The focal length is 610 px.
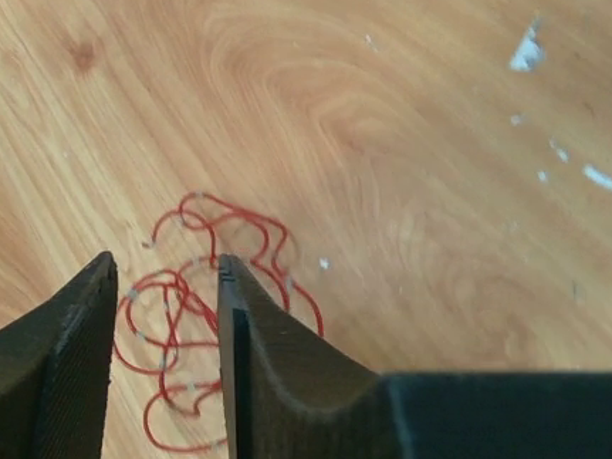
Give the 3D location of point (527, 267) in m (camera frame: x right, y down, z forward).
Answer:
(0.059, 0.010, 0.180)

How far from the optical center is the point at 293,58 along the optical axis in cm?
21.7

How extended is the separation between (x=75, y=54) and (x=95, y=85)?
0.02 m

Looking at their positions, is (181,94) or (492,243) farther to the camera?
(181,94)

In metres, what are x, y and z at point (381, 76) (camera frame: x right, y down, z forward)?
(0.024, -0.050, 0.204)

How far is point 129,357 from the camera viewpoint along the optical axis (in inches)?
8.51

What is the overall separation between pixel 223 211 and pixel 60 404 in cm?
13.8

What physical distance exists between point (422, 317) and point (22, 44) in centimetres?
21.8

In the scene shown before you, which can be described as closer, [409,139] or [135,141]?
[409,139]

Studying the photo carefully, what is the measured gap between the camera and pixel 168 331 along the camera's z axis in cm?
21.3

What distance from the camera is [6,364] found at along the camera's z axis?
0.251 feet

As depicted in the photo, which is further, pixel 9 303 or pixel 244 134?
pixel 9 303

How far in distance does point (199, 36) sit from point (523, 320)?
151 millimetres

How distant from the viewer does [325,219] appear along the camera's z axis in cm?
20.2

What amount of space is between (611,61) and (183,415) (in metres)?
0.17

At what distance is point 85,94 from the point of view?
0.25 m

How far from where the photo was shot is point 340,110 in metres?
0.21

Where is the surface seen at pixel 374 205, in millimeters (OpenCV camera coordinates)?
(20, -8, 197)

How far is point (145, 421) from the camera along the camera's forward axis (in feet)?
0.69

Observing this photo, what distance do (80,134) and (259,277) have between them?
10.4 cm

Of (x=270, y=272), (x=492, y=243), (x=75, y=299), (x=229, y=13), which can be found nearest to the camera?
(x=75, y=299)

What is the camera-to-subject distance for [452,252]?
0.19 m

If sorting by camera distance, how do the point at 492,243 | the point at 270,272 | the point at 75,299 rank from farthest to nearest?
the point at 270,272, the point at 492,243, the point at 75,299
